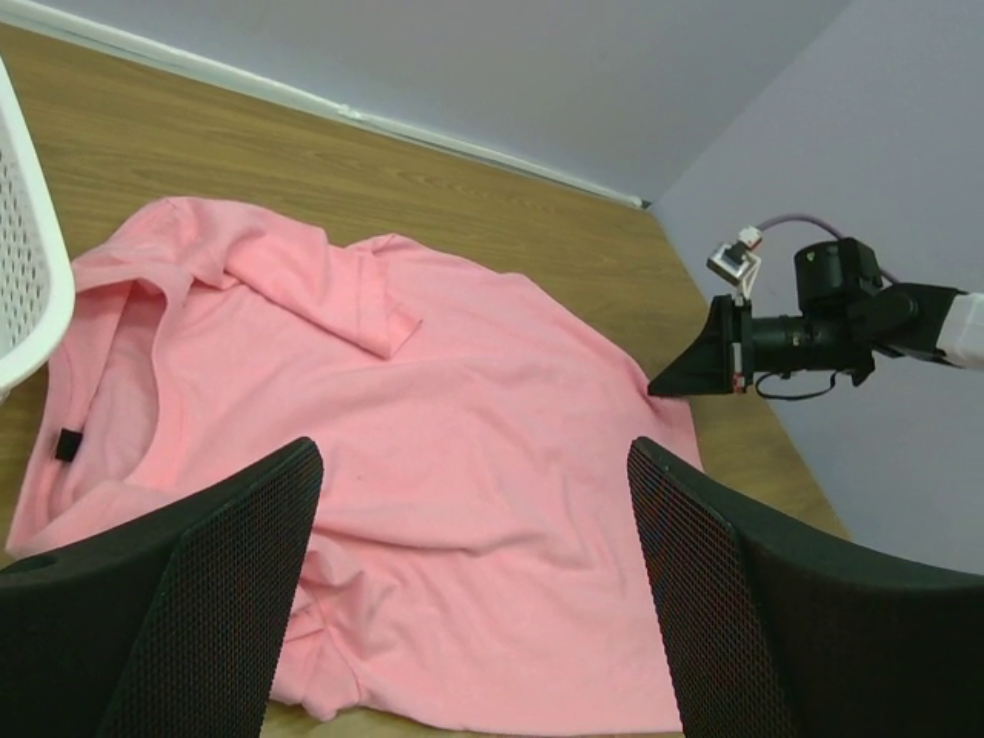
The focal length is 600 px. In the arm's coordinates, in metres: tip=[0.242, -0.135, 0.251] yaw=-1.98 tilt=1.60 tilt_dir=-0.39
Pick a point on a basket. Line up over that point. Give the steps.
Basket: pixel (36, 272)
Where the gripper would land: (232, 675)
Offset right in the picture: about -0.153 m
Offset up in the picture: about 0.147 m
Picture right, in the arm's axes = (cos(yaw), sin(yaw)) = (cos(-1.98), sin(-1.98)) = (-0.398, -0.917)
Picture up, in the arm's axes = (-sin(yaw), cos(yaw)) = (0.917, -0.398)
Move = offset right * picture right + offset up * picture up = -0.153 * (-0.398, -0.917) + 0.147 * (0.917, -0.398) = (0.196, 0.082) m
Goal = tip + move = (0.242, -0.135) + (0.196, 0.082) = (0.438, -0.053) m
Distance to move = sqrt(0.196^2 + 0.082^2) = 0.212 m
Already lined up (within 0.02 m)? 0.212 >= 0.02, so no
